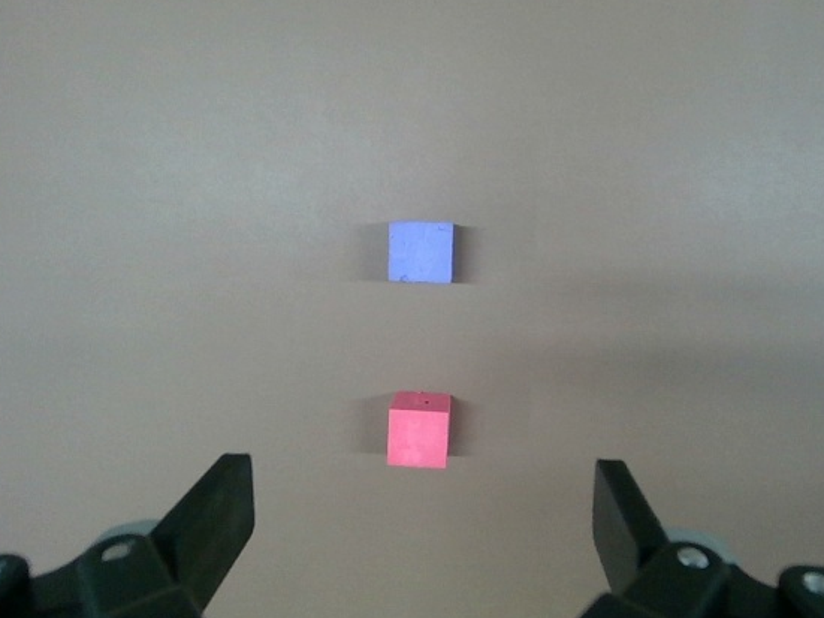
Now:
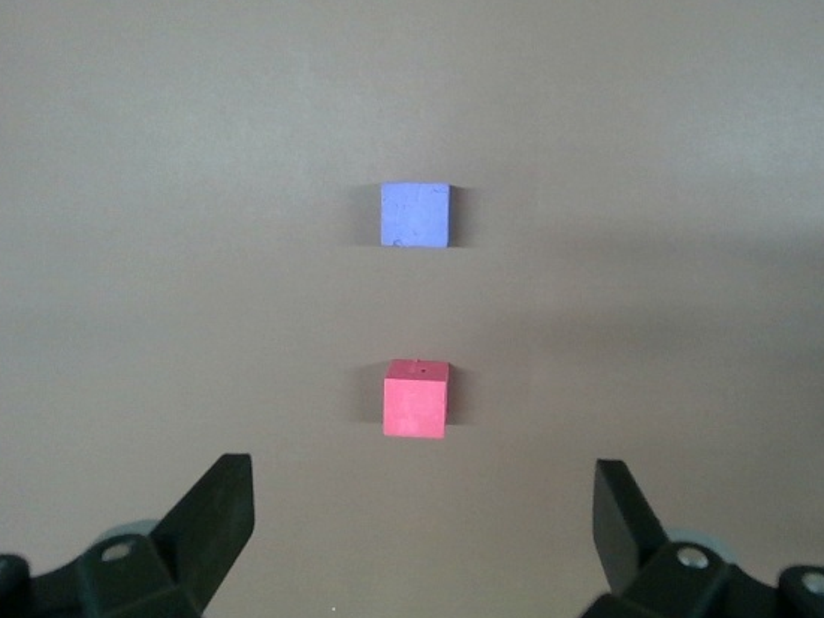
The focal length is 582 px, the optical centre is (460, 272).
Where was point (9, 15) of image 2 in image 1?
[45, 64]
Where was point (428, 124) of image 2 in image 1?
[434, 167]
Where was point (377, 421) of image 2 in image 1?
[381, 451]
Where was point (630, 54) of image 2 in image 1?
[623, 104]
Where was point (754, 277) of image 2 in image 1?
[744, 313]
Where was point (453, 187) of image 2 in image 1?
[457, 226]
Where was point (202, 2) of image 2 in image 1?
[224, 52]
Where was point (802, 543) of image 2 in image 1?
hidden
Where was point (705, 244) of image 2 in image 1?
[696, 282]
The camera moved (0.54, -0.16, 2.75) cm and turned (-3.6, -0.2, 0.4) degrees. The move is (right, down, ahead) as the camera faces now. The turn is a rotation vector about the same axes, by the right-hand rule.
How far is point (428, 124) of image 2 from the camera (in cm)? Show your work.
Same point in image 1: (434, 167)
Lens distortion: small
With the camera's turn undone = (434, 167) rotated by (3.6, 0.2, -0.4) degrees = (435, 129)
Parallax in x = 435 - 428 = 7 px, too small to triangulate
Depth by eye ≈ 58.0 cm
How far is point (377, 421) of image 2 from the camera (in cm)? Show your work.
Same point in image 1: (381, 451)
Lens distortion: small
With the camera's turn undone = (381, 451) rotated by (3.6, 0.2, -0.4) degrees = (386, 412)
Parallax in x = 386 - 377 = 9 px, too small to triangulate
Depth by eye ≈ 62.9 cm
